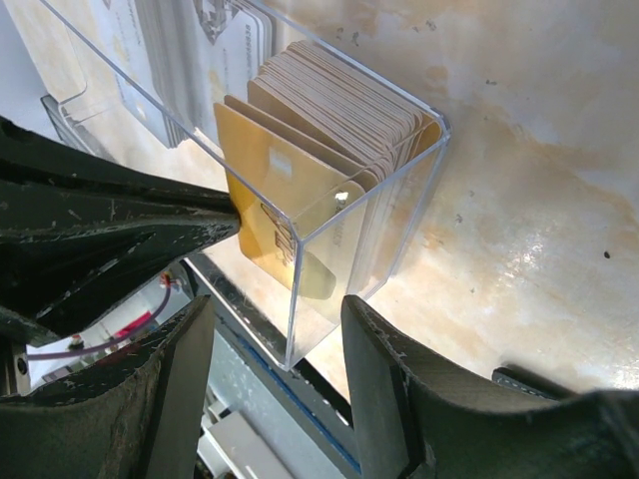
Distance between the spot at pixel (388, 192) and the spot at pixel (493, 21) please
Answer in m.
0.049 meters
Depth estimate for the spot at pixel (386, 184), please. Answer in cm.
12.1 centimeters
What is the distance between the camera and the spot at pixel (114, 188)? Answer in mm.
135 millimeters
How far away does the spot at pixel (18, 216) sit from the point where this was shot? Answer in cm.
10.5 centimeters
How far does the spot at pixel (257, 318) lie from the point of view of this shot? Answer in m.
0.386 meters
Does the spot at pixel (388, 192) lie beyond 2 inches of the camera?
yes
